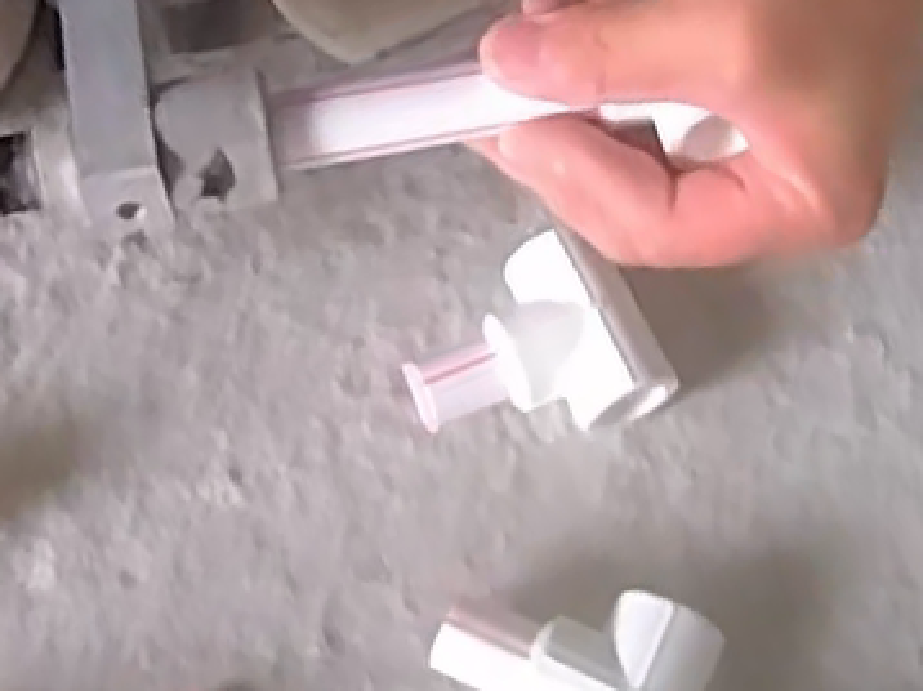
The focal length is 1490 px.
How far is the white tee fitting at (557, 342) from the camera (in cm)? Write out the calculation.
Edges: (402, 377), (677, 377)
True size ≈ 7.7 cm
Apparent size = 677 − 402 = 275 px
Distance = focal length × true size ÷ apparent size = 1490 × 7.7 ÷ 275 = 41.7 cm
